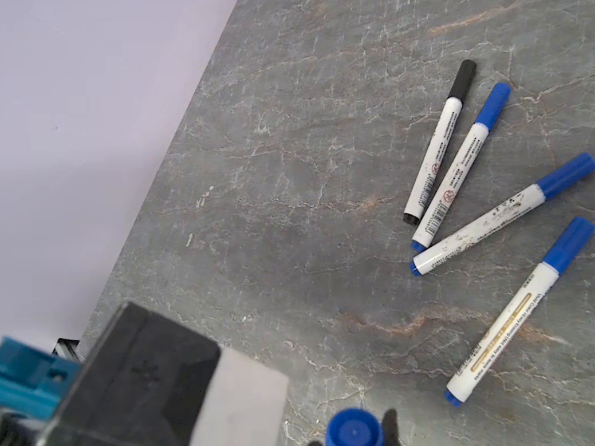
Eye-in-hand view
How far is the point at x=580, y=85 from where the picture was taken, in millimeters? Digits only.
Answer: 253
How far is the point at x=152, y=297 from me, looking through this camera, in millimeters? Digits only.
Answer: 538
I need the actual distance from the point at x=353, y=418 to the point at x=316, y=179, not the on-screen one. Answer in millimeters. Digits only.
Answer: 329
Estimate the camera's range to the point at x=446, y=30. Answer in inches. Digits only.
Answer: 14
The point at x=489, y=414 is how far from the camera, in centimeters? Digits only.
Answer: 23
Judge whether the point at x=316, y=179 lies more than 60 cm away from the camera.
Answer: no
